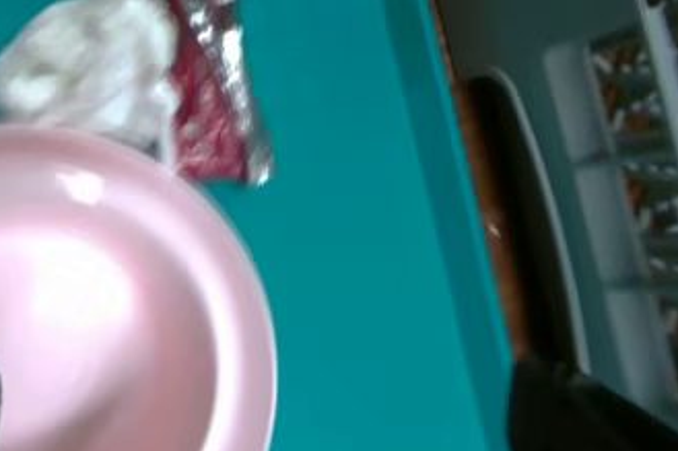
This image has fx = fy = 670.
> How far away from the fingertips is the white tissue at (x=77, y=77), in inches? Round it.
~6 in
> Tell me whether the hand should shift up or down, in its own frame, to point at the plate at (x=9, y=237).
down
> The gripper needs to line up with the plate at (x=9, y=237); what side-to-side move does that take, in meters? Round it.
left 0.09 m
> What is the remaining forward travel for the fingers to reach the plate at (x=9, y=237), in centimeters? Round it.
~13 cm
